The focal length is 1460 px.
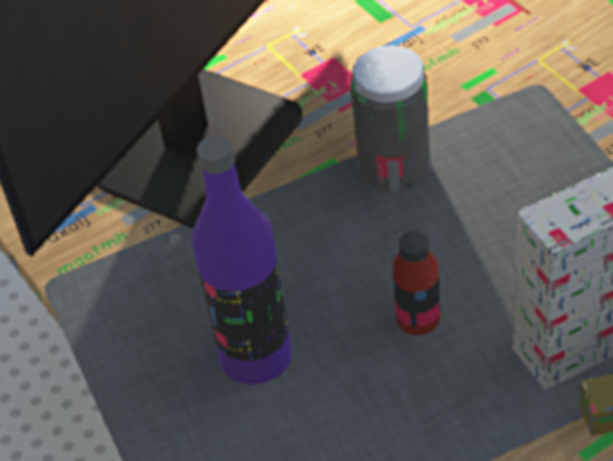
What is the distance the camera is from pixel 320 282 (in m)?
1.55

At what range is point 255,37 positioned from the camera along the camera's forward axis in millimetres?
1827

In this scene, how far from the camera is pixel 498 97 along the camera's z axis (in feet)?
5.63

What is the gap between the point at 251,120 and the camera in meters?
1.71

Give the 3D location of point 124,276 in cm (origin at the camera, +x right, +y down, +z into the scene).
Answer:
(-19.8, 5.0, 158.4)

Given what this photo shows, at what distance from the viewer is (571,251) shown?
4.234ft

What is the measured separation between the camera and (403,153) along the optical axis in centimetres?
157.9

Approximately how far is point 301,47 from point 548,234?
60.5cm

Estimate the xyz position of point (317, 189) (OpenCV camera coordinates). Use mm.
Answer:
(12, -46, 1643)

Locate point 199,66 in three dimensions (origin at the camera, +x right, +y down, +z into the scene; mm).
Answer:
(-119, -183, 1631)

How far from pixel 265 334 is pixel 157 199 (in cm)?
29.1

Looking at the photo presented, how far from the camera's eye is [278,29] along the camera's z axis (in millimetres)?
1833

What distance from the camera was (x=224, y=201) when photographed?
1.30 meters

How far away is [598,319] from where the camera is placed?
1.39 m
